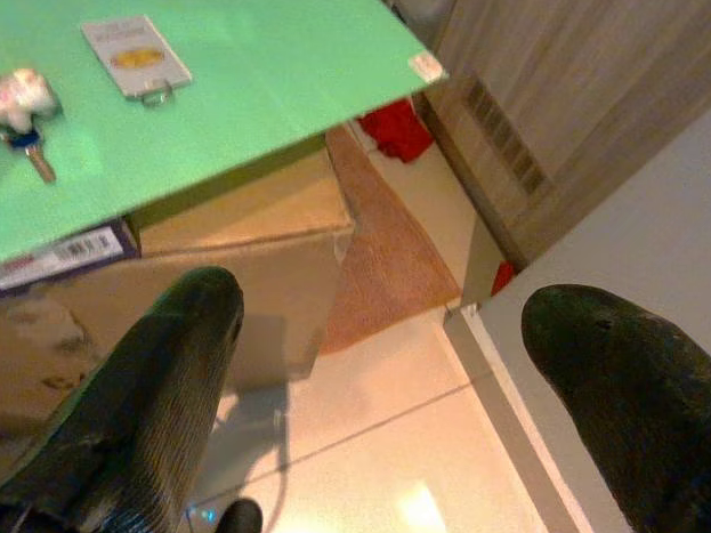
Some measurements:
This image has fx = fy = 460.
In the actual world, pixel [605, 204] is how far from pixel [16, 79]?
My estimate is 52.6 cm.
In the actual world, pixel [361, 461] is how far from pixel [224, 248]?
My estimate is 52.3 cm.
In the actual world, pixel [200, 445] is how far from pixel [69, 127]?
My estimate is 28.8 cm.
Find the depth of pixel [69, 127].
29.1 cm from the camera.
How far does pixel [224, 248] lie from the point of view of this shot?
33.2 cm or so.
